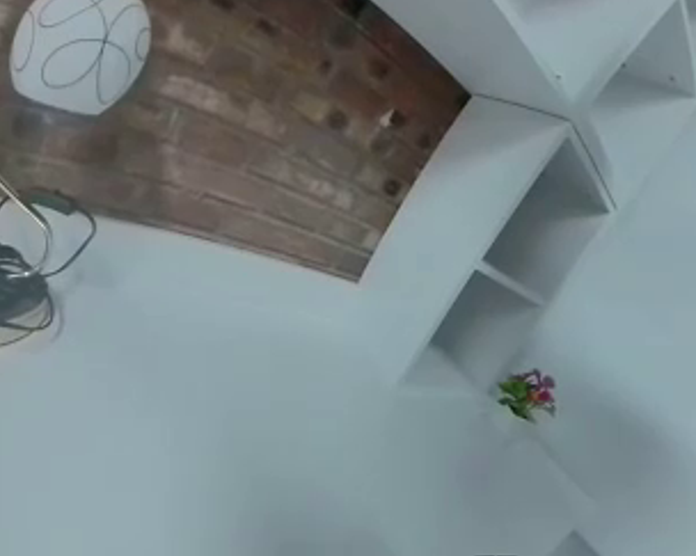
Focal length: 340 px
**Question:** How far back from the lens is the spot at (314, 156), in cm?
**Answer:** 69.1

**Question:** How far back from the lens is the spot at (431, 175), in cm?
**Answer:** 64.6

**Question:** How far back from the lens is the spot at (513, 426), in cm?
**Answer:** 53.2

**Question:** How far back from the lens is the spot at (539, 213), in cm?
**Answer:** 73.8

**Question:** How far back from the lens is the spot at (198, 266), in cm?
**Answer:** 59.4

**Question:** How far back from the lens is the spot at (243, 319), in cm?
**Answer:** 58.7

